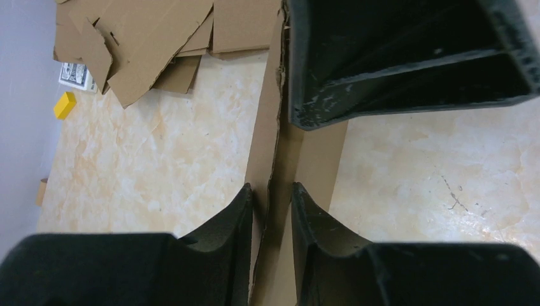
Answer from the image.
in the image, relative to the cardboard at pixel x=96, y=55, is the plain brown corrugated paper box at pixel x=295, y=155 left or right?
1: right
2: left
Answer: 1
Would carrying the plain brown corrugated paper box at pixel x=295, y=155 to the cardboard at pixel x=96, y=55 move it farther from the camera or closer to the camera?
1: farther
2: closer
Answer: 1
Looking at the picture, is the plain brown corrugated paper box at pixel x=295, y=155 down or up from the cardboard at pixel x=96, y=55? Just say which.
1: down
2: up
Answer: 1
